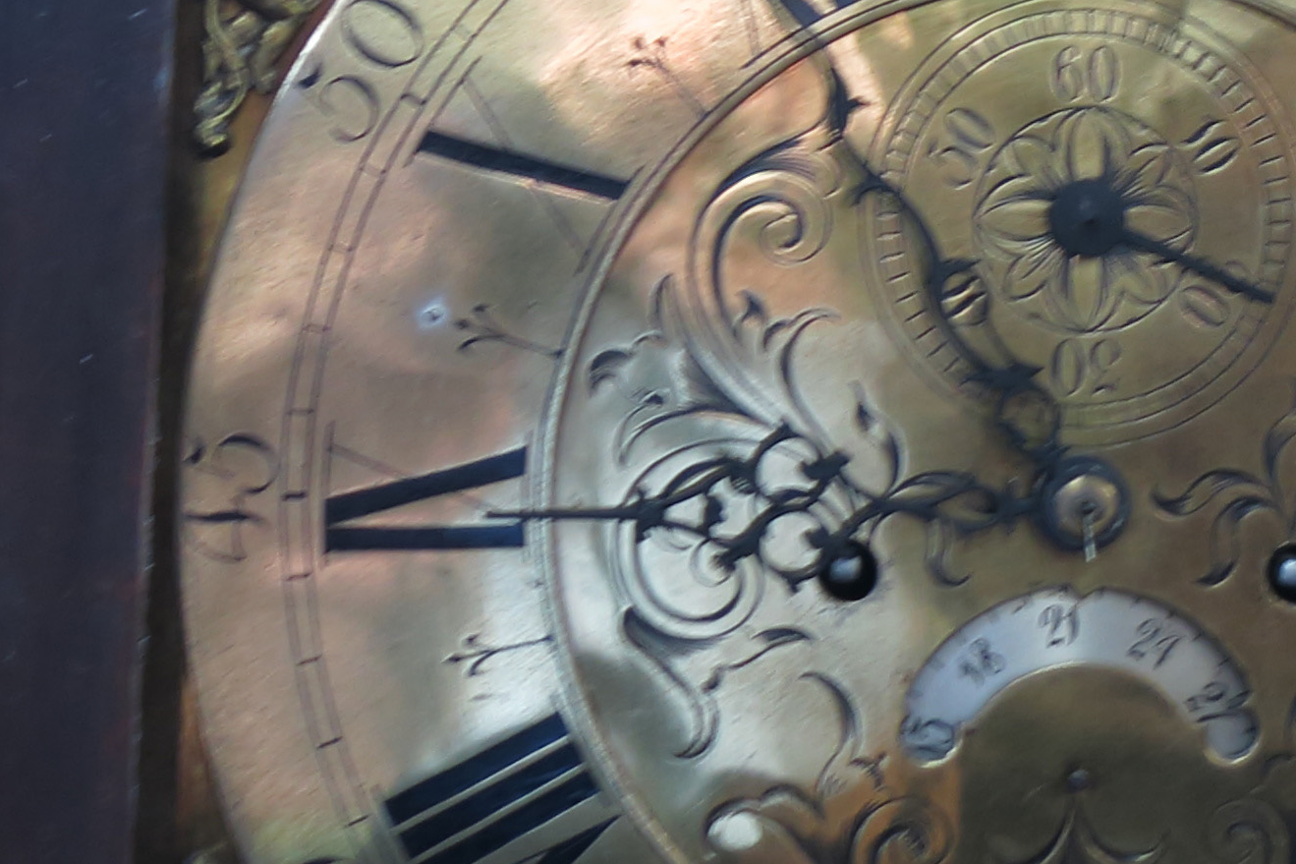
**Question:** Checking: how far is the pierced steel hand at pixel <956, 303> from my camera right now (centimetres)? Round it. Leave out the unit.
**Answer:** 72

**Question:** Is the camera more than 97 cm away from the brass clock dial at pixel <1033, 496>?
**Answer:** No

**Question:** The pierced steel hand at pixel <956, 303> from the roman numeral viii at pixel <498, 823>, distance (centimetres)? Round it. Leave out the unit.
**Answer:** 12

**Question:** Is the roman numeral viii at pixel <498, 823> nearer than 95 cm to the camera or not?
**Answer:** Yes

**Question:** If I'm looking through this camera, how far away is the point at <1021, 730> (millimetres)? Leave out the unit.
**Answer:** 718

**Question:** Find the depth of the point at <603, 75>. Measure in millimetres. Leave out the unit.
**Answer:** 713

